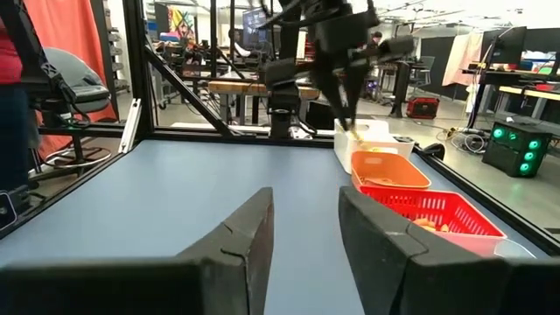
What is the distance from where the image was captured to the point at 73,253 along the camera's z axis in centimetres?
33.3

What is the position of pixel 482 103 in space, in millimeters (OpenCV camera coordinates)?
(2558, -684, 3551)

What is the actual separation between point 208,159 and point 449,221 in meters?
0.476

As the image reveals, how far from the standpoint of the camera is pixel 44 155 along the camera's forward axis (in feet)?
9.511

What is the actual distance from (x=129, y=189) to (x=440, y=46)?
15.183ft

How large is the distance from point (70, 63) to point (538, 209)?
4.146m

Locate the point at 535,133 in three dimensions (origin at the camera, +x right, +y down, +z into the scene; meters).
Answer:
(2.494, -0.239, 2.741)

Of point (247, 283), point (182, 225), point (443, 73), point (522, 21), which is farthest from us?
point (443, 73)

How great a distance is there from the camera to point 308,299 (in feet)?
0.948

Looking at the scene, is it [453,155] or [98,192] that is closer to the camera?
[98,192]

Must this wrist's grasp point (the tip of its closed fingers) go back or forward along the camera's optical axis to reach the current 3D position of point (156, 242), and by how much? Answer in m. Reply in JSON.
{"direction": "forward", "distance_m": 0.249}

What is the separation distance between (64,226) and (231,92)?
6.473ft

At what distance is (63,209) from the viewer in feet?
1.380

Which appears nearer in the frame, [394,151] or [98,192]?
[98,192]

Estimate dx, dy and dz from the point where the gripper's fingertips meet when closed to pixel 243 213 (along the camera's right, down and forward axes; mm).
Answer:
(-21, -3, -28)

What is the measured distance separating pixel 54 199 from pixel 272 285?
0.382 meters

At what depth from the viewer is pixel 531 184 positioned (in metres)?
2.700

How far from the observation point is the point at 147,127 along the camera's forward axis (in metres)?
0.778

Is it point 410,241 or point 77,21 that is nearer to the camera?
point 410,241

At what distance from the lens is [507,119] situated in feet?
10.407

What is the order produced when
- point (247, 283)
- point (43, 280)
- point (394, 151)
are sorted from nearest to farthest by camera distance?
1. point (43, 280)
2. point (247, 283)
3. point (394, 151)

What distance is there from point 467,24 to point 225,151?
4138mm

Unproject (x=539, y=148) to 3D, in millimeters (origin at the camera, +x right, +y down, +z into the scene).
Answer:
(2573, -95, 2790)

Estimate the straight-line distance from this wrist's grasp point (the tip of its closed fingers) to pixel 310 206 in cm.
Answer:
36.7

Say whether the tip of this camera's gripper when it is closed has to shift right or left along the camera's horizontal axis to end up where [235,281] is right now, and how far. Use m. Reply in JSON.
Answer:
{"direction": "left", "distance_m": 0.019}

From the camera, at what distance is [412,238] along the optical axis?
2.62 inches

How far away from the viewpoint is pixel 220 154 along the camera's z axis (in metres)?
0.676
